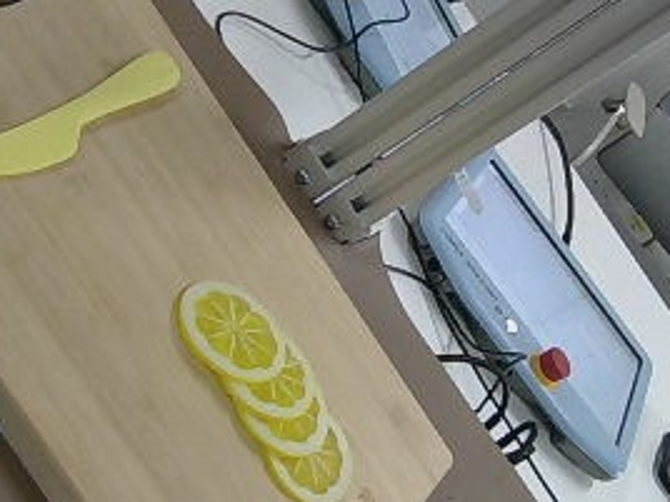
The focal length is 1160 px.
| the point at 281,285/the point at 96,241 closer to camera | point at 96,241 |
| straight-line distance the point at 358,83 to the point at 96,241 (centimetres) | 54.0 |
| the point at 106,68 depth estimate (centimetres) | 60.1 |
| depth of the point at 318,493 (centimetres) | 56.1 |
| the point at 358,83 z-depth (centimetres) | 104.1 |
